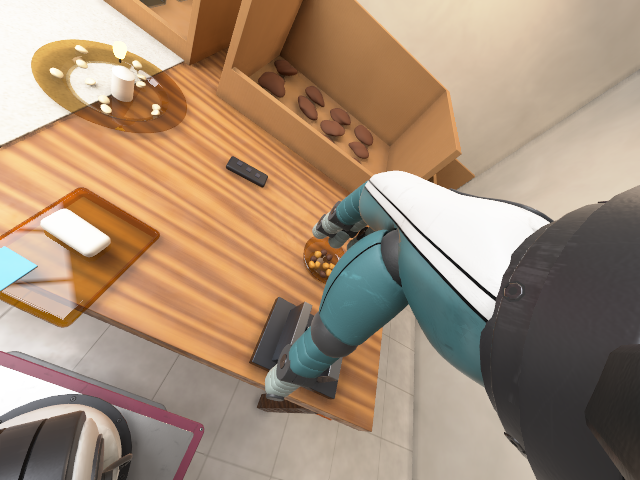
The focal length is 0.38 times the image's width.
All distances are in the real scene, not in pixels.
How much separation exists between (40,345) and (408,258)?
1422 millimetres

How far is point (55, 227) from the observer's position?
0.506 metres

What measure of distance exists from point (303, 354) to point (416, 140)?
1.393 metres

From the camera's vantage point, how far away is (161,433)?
392 millimetres

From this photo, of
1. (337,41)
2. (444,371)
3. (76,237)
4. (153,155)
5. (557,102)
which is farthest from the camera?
(557,102)

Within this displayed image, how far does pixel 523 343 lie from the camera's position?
0.044 meters

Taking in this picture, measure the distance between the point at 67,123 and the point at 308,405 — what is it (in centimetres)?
95.1

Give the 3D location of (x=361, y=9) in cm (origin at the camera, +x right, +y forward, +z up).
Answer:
(18.9, 118.7, 105.1)

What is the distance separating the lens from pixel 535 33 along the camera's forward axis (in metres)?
1.653

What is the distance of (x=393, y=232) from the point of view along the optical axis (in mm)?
92

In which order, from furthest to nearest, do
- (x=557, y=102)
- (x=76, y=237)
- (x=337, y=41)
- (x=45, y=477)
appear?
(x=557, y=102) > (x=337, y=41) > (x=76, y=237) > (x=45, y=477)

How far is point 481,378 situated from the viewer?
5.8 centimetres

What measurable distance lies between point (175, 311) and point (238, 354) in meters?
0.178

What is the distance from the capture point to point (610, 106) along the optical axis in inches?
66.02

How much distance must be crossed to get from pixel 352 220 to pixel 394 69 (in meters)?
1.479

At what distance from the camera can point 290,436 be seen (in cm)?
124.6

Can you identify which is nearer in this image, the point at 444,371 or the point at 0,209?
the point at 0,209

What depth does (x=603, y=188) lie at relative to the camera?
1447mm

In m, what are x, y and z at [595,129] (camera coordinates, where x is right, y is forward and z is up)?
(1.777, 1.678, 0.713)

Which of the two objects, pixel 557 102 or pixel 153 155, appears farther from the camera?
pixel 557 102

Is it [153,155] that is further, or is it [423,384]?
[423,384]

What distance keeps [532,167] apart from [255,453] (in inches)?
98.81

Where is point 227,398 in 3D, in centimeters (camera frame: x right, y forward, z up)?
(-42.1, 118.3, -72.1)
